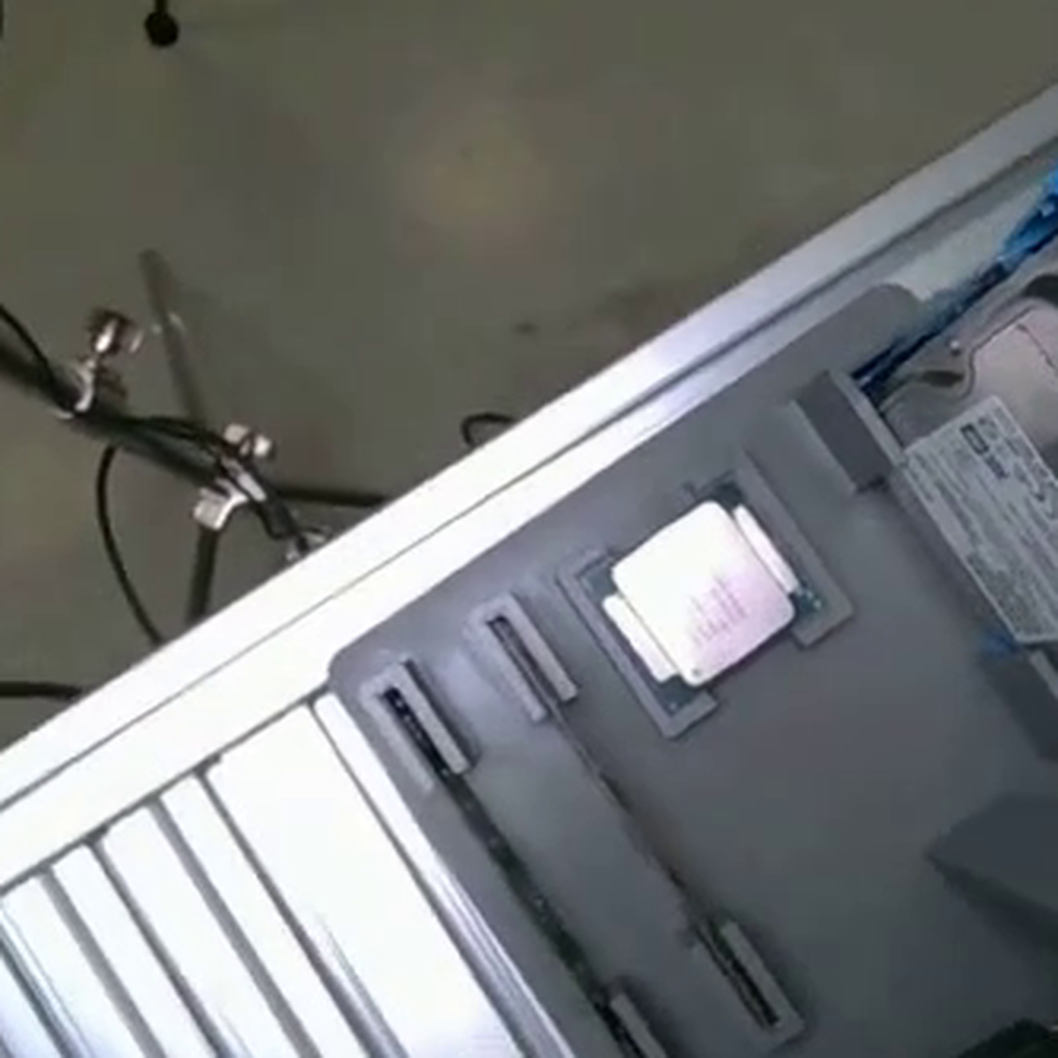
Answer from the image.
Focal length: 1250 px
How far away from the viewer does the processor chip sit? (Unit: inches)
around 13.8 inches
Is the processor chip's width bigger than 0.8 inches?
yes
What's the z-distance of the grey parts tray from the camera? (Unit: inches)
around 14.2 inches
